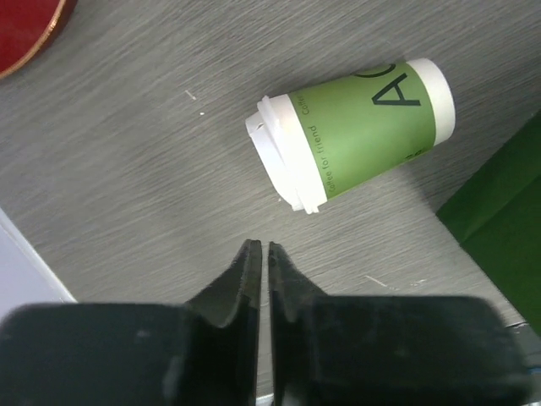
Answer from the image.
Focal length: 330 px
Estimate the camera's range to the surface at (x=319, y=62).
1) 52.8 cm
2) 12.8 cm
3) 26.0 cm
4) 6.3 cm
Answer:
3)
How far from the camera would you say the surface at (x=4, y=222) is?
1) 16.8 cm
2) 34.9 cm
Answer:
2)
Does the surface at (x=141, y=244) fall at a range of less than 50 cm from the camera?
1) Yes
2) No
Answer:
1)
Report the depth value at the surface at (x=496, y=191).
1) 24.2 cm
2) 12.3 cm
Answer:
1)
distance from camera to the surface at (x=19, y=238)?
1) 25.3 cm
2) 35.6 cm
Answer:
2)
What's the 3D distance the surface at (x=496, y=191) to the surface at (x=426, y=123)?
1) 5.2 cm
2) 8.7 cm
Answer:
2)
